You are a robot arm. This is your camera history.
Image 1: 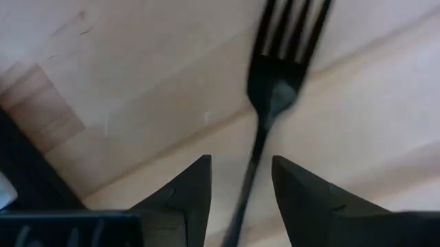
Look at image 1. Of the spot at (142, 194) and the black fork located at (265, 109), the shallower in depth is the black fork located at (265, 109).
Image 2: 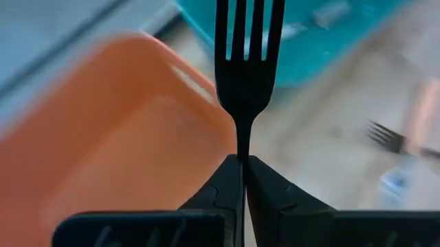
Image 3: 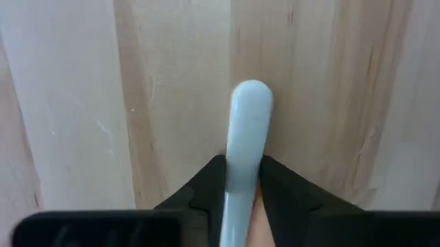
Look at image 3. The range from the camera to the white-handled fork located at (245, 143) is 9.2 centimetres.
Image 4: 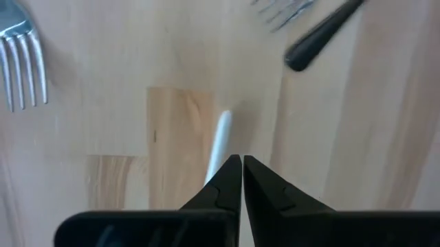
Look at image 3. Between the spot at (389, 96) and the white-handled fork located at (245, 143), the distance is 6.9 centimetres.
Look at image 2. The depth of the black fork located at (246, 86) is 9.1 centimetres.
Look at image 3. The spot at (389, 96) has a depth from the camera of 9.8 centimetres.
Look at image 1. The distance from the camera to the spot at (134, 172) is 12.5 centimetres.
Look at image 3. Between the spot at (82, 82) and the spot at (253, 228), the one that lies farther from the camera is the spot at (253, 228).
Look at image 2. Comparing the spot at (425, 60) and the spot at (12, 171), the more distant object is the spot at (425, 60).
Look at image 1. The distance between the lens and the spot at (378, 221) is 4.3 centimetres.
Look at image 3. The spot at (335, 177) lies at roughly 11.0 centimetres from the camera.
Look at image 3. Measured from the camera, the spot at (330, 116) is 9.9 centimetres away.
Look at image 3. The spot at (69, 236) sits 3.6 centimetres from the camera.
